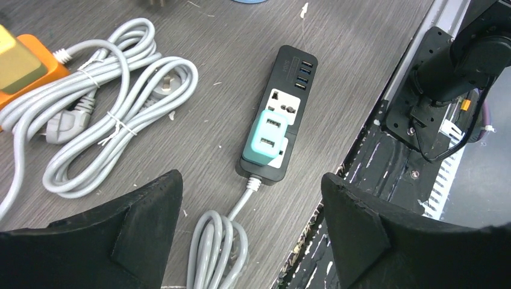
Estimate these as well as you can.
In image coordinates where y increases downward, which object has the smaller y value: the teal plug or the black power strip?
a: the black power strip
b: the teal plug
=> a
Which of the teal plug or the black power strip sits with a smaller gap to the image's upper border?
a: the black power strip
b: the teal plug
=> a
